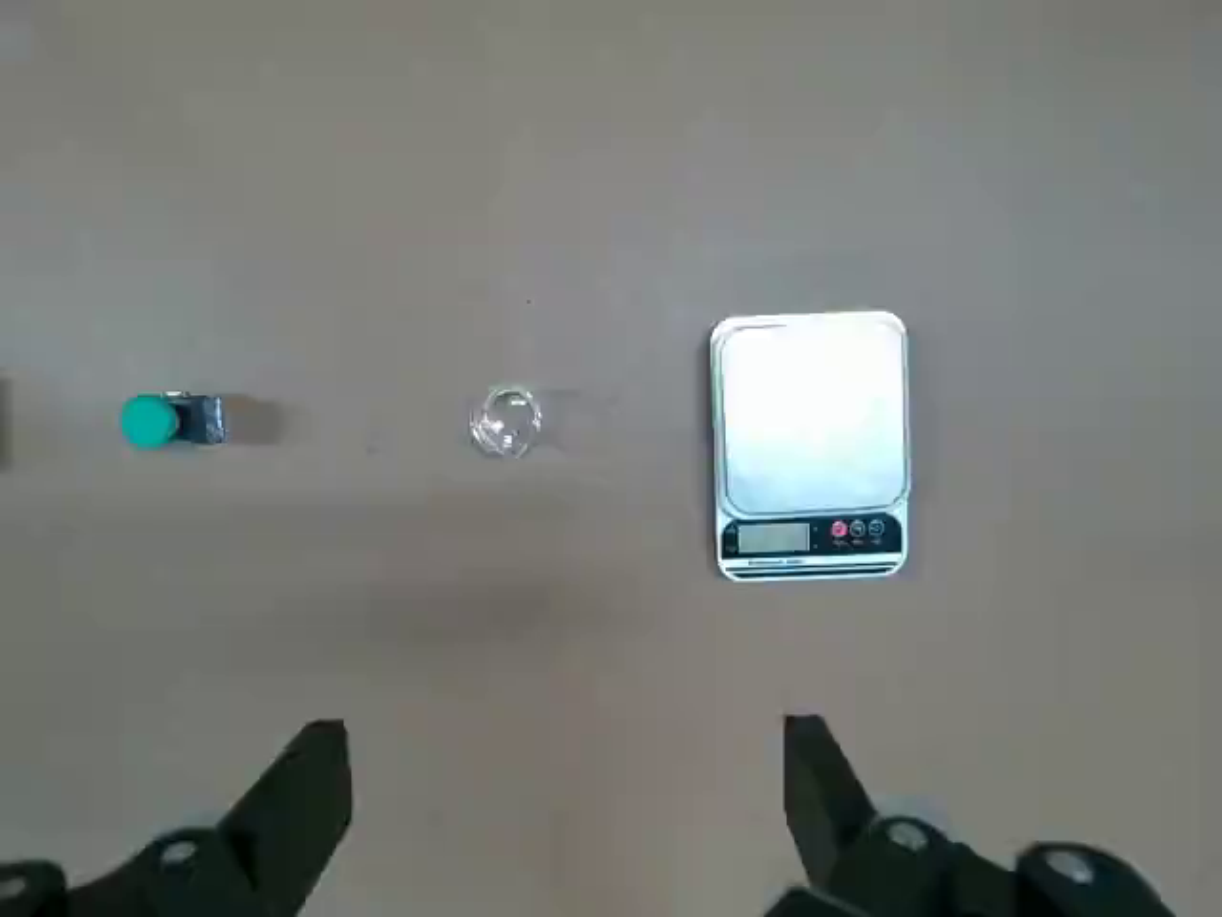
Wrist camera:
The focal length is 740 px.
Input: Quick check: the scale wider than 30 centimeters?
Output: no
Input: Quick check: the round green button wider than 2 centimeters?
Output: yes
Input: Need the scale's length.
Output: 19.9 centimeters
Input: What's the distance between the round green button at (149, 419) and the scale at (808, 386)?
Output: 47.0 centimeters
